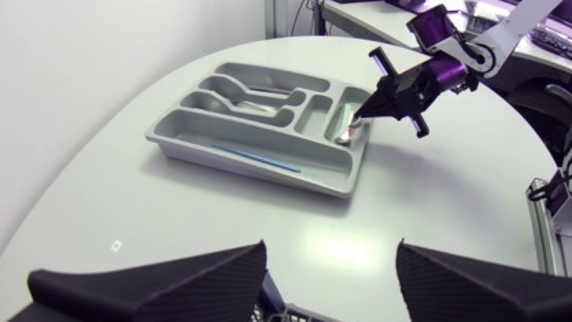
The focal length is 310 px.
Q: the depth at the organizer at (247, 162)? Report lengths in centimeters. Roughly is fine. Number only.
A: 44
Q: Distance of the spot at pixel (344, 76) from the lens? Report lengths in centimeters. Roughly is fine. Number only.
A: 72
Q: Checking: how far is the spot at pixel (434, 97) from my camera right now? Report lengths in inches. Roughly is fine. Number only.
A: 16
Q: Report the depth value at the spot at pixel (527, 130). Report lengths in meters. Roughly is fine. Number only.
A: 0.55
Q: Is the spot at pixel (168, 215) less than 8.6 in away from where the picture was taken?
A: no
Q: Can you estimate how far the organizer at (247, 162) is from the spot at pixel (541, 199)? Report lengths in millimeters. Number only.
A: 460
